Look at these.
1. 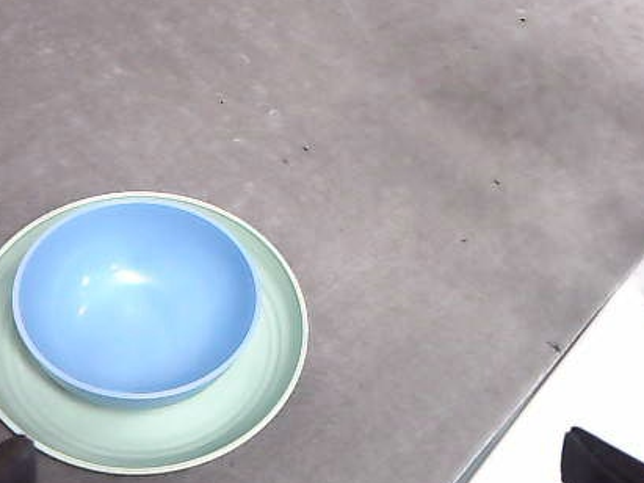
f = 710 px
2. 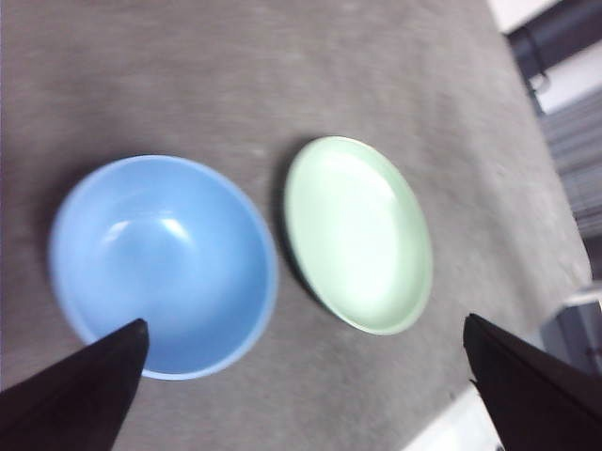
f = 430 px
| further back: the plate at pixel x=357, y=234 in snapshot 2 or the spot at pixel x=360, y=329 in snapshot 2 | The plate at pixel x=357, y=234 in snapshot 2. |
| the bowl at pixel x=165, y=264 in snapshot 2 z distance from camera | 12 inches. |
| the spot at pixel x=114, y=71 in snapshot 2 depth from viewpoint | 13 inches. |
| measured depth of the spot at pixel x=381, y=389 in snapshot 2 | 16 inches. |
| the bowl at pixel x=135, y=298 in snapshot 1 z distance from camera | 18 inches. |
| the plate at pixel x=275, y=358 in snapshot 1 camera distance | 17 inches. |
